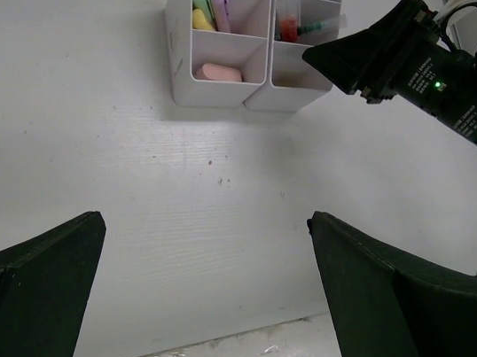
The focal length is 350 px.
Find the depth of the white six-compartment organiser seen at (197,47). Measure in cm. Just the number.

38.5

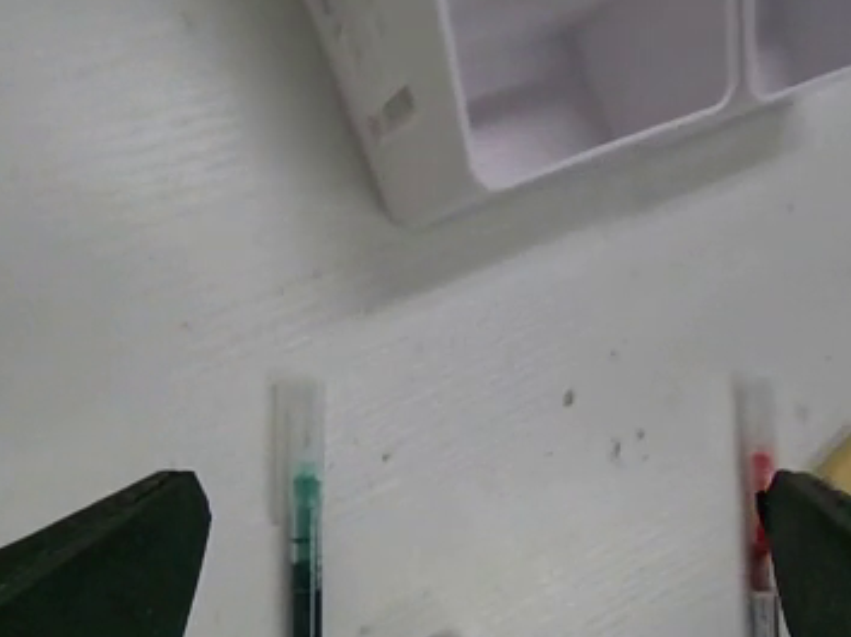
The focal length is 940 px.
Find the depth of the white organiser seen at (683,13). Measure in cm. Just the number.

28.3

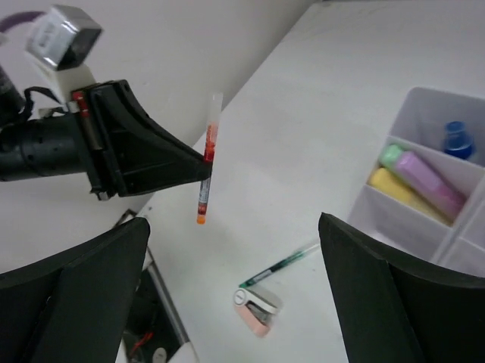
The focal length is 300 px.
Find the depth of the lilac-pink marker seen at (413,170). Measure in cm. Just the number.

27.7

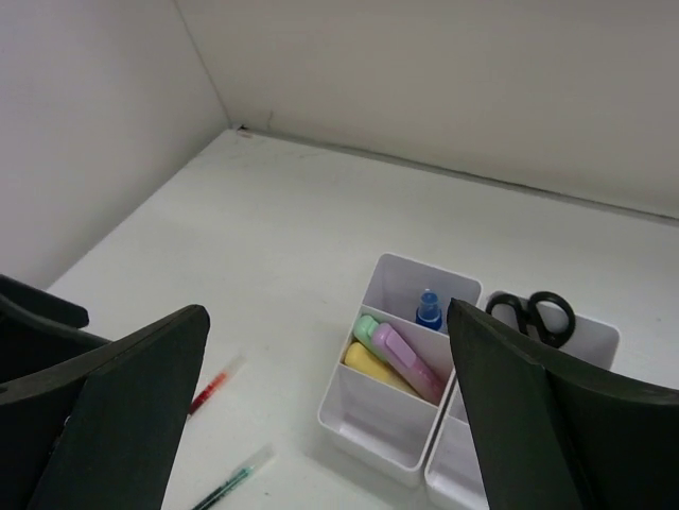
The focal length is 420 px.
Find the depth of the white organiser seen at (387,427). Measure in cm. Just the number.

40.2

